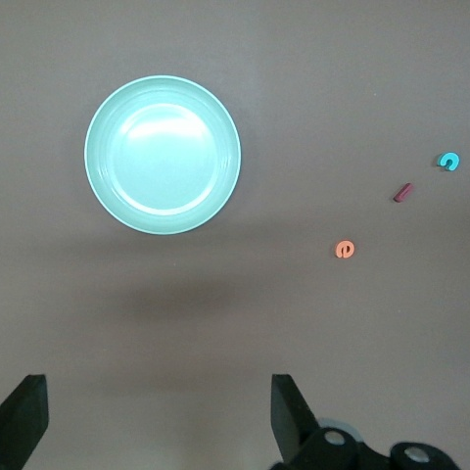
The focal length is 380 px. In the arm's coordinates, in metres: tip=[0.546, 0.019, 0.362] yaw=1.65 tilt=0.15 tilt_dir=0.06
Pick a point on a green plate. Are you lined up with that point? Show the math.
Green plate: pixel (163, 142)
Going straight down, the gripper lands at: (176, 222)
Offset right in the image ≈ -0.016 m
Offset up in the image ≈ 0.104 m
Image right, in the arm's axes = (cos(yaw), sin(yaw)) = (cos(1.65), sin(1.65)) = (-0.079, 0.997)
Image up, in the arm's axes = (-sin(yaw), cos(yaw)) = (-0.997, -0.079)
Move = offset right × image right + offset up × image up = -0.016 × (-0.079, 0.997) + 0.104 × (-0.997, -0.079) = (-0.102, -0.024) m
Goal = tip + move = (0.546, 0.019) + (-0.102, -0.024) = (0.444, -0.005) m
Length of the move = √((-0.102)² + (-0.024)²) = 0.105 m
Lined up (within 0.02 m)? 0.105 ≥ 0.02, so no
